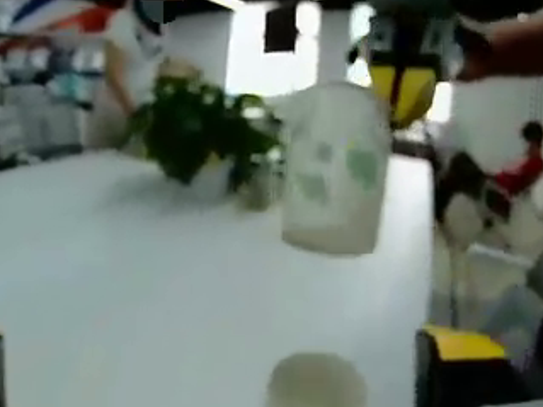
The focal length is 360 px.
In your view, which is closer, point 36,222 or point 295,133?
point 295,133

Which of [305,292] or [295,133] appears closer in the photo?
[295,133]

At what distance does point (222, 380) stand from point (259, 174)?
0.575 metres

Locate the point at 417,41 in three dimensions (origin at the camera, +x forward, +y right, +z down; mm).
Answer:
(245, 119, -120)

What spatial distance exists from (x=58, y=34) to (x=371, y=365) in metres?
5.512

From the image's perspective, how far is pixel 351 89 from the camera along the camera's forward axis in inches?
7.51

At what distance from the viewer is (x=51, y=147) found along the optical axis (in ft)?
7.682

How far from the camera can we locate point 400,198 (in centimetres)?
112.2

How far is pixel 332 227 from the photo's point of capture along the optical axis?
177 millimetres

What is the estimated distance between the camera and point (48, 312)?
15.41 inches

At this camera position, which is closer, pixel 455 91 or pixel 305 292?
pixel 305 292

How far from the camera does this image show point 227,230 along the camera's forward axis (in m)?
0.738

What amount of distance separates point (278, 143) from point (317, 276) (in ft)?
1.345

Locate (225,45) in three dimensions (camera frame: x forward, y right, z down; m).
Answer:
(5.326, -0.660, -2.499)

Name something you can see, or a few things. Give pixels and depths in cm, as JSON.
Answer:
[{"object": "white table", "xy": [45, 292], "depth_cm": 43.0}, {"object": "small white paper cup", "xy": [314, 402], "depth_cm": 22.8}, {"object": "potted green plant", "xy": [198, 126], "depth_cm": 76.2}]

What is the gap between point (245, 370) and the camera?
375mm

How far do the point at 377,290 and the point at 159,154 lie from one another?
0.572 m

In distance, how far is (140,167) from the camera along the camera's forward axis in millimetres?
1134
